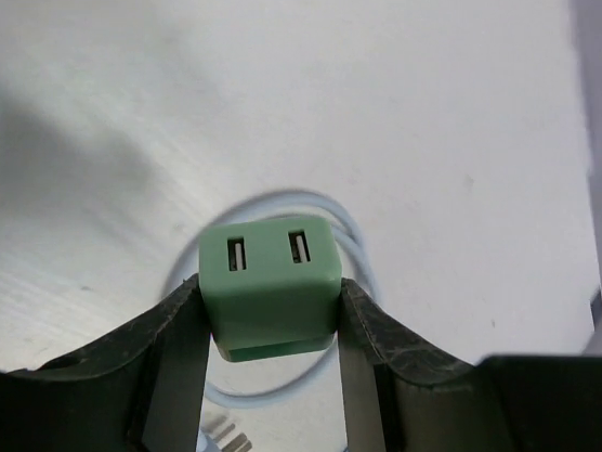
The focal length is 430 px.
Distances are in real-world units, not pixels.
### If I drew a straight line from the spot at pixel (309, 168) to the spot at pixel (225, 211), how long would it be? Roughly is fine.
0.06m

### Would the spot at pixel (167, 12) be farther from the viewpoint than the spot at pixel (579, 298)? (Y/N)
N

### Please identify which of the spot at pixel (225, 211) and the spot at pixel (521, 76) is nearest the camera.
The spot at pixel (225, 211)

